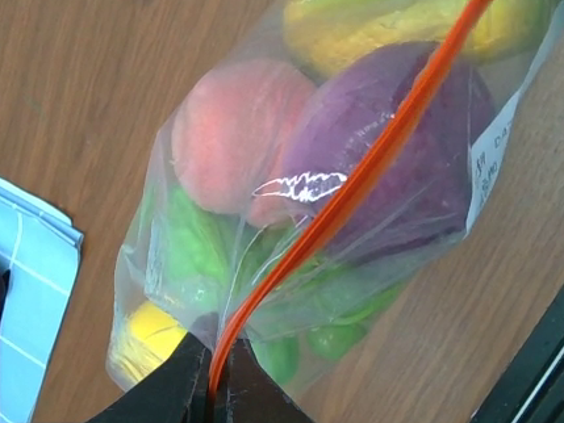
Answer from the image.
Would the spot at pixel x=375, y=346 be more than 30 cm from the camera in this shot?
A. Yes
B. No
A.
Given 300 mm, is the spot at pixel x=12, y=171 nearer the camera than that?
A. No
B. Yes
A.
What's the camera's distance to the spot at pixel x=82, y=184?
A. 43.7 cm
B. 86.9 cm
A.
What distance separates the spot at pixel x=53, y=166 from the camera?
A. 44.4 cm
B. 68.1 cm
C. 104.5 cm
A.
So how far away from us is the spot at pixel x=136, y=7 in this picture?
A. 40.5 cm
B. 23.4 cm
A.
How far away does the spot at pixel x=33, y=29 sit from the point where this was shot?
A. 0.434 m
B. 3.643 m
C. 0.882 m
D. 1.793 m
A.
